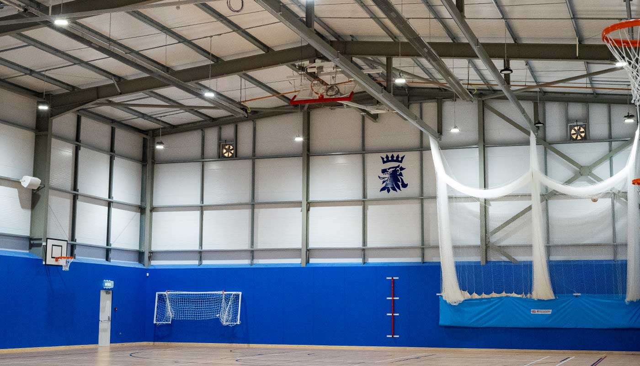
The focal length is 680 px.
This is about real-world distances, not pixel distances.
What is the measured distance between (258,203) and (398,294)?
7490 mm

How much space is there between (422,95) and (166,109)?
36.3 feet

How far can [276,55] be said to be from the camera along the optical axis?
23.5 m

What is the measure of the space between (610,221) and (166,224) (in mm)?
19129

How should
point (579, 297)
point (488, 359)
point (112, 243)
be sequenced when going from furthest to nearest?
point (112, 243), point (579, 297), point (488, 359)

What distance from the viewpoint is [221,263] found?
30953 mm

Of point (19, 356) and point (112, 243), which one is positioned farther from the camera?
point (112, 243)

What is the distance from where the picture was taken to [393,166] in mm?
29141

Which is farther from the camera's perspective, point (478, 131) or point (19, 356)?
point (478, 131)

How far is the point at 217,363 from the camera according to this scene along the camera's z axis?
20109 mm

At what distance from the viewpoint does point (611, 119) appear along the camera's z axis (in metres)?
26.9

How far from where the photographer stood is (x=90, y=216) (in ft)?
94.3

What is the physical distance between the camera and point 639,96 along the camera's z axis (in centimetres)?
1419

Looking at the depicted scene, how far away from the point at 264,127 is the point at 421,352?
479 inches

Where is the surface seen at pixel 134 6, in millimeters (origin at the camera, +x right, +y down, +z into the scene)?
(-4523, -4311, 16578)

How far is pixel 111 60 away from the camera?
23734 mm

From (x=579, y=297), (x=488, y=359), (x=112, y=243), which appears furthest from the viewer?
(x=112, y=243)

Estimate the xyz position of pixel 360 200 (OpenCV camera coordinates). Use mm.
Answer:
(1759, 757, 29219)

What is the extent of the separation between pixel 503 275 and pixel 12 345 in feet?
60.2

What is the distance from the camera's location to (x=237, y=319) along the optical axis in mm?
29688

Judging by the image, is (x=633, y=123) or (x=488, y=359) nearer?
(x=488, y=359)

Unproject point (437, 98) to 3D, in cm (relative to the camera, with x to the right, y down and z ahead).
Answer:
(497, -359, 2878)

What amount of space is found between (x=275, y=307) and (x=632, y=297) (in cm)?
1419
